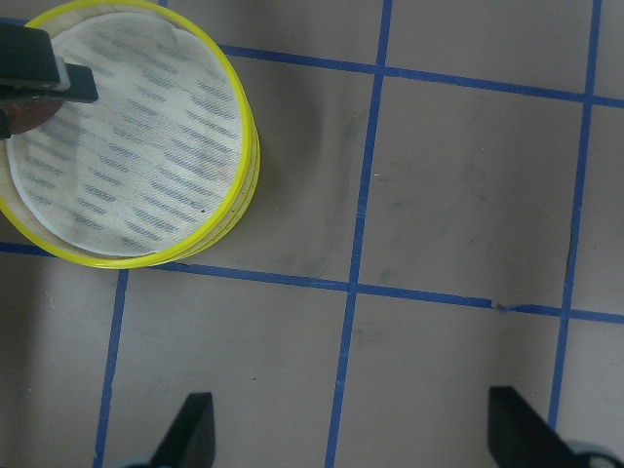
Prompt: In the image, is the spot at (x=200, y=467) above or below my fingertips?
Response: below

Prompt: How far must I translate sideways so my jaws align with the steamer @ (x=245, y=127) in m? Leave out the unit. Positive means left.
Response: +0.068

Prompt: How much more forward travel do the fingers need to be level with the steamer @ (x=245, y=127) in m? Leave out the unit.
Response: 0.213

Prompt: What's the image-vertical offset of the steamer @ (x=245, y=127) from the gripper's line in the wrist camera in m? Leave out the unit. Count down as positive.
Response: -0.125

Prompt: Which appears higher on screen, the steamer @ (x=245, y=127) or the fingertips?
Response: the steamer @ (x=245, y=127)

